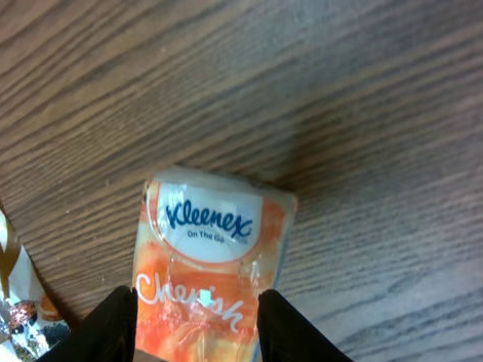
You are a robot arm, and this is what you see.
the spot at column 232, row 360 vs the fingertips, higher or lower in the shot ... lower
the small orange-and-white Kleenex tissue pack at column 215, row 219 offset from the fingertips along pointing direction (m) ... 0.022
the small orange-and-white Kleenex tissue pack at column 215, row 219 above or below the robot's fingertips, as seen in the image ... above
